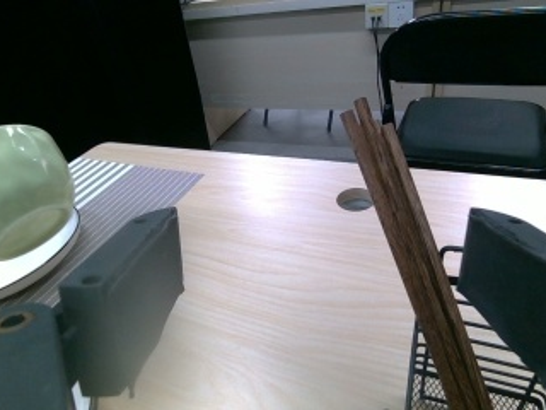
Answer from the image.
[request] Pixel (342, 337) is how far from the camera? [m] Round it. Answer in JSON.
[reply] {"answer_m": 0.32}
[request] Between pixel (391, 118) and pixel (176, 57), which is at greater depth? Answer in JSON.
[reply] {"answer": "pixel (176, 57)"}
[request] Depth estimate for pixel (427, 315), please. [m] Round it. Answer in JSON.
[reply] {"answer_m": 0.17}
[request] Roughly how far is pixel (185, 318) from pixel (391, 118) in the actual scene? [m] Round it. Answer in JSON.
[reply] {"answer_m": 0.85}
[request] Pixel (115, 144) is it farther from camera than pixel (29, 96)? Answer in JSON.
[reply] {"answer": false}
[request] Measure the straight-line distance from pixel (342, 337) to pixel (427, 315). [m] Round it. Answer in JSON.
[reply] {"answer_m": 0.17}
